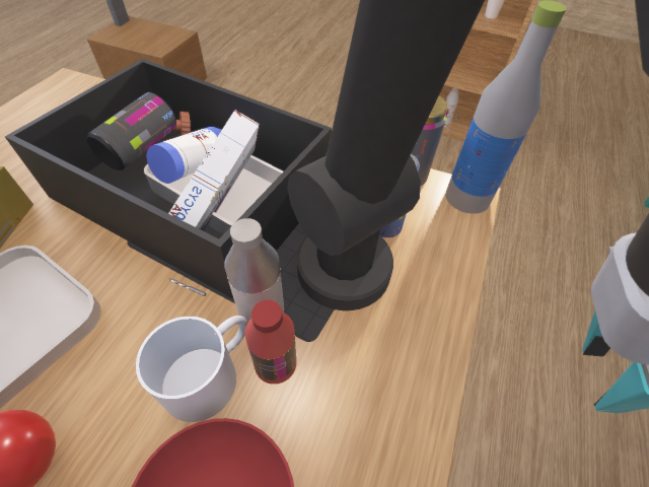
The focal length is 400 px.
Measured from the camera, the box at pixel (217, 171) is 51.9 cm away.
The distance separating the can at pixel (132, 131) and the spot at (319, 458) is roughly 50.9 cm.
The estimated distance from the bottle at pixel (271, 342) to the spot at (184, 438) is 13.5 cm.
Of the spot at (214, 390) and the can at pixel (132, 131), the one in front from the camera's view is the spot at (214, 390).
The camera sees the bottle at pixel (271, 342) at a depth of 39.7 cm.
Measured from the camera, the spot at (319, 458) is 42.6 cm away.
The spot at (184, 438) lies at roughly 40.4 cm from the camera.
